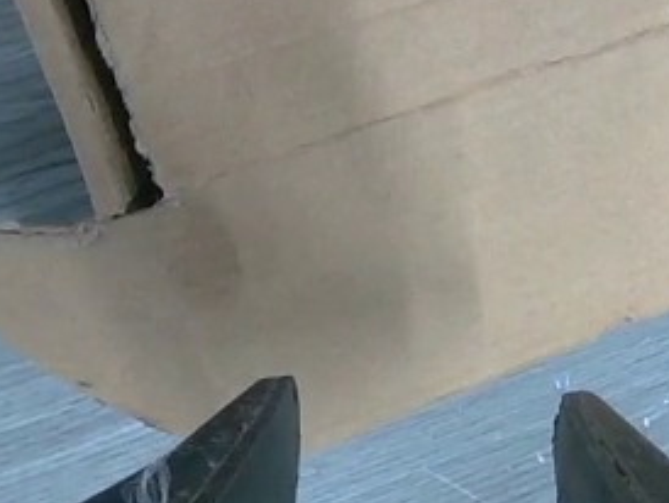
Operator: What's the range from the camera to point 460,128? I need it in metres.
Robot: 0.16 metres.
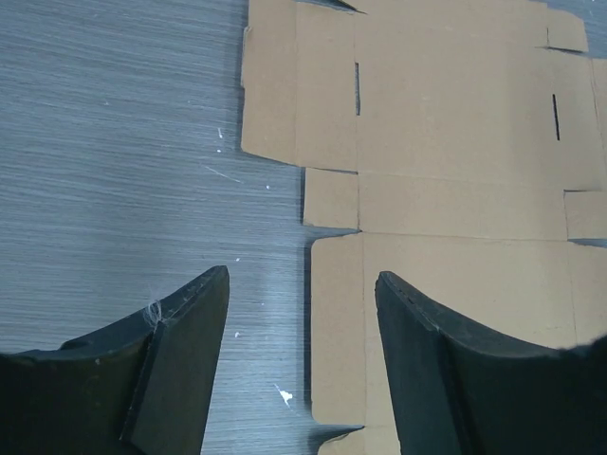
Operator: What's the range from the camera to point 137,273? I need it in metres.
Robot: 0.31 metres.
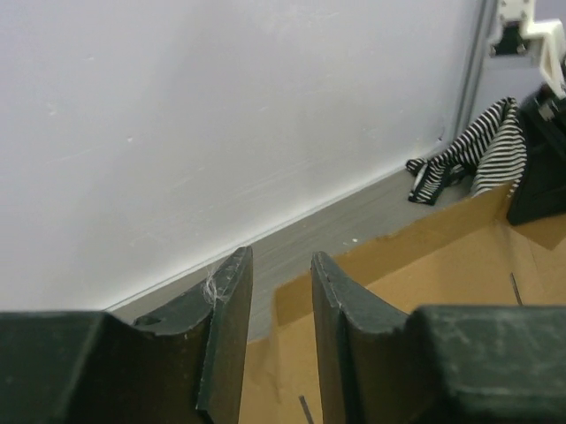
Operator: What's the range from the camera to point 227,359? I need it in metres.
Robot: 0.09 metres.
